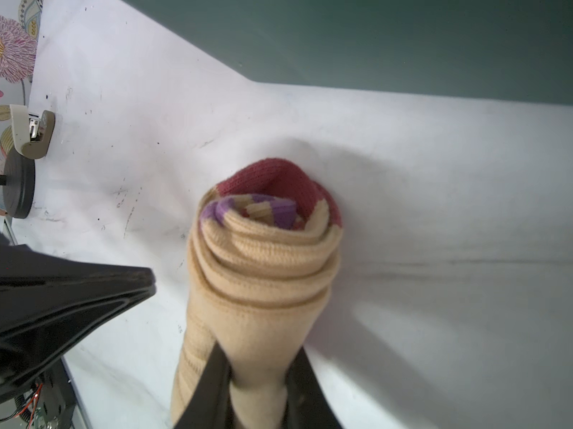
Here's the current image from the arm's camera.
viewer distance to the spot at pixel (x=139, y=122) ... 7.2 inches
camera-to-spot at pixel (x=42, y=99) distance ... 12.3 inches
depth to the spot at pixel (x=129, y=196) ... 7.4 inches
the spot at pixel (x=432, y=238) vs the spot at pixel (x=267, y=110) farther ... the spot at pixel (x=267, y=110)
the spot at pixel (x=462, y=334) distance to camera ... 3.6 inches
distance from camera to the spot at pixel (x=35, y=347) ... 4.1 inches
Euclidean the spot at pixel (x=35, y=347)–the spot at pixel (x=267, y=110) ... 6.2 inches
